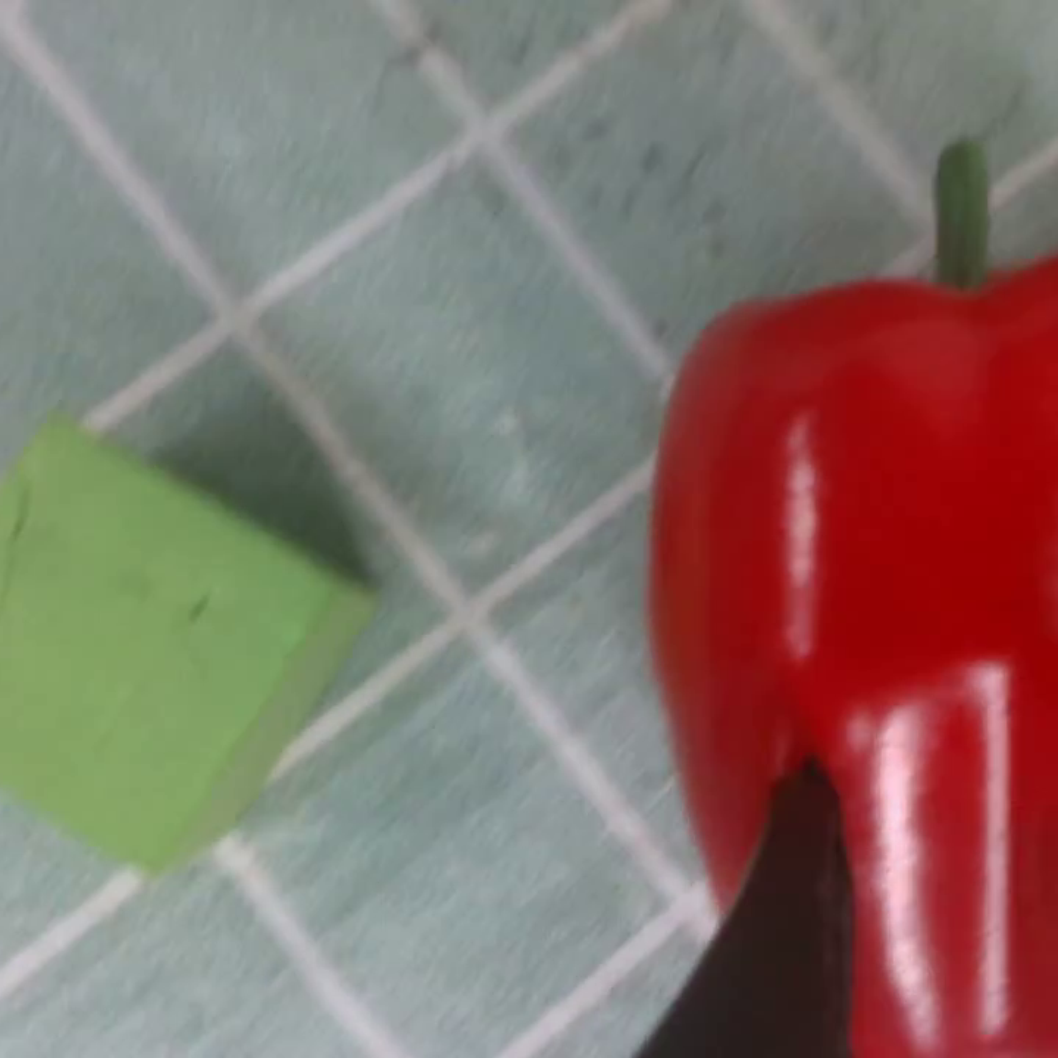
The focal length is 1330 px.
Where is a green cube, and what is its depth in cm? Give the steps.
Position in the image: (110, 666)
Endpoints: (27, 802), (211, 499)
Size in the image = sqrt((211 - 27)**2 + (802 - 499)**2) = 354 px
Physical size ~ 3.6 cm
Depth = focal length * physical size / size in the image = 1330 * 3.6 / 354 = 13.5 cm
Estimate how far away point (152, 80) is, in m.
0.18
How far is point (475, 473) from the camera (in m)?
0.18
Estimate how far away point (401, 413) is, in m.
0.18
